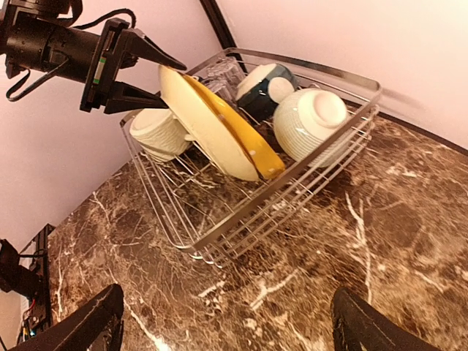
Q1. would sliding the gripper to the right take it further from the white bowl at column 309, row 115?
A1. No.

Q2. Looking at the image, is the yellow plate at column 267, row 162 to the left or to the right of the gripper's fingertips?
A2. right

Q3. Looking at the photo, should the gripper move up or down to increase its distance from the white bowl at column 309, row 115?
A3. down

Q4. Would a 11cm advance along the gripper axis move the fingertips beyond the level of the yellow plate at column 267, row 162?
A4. No.

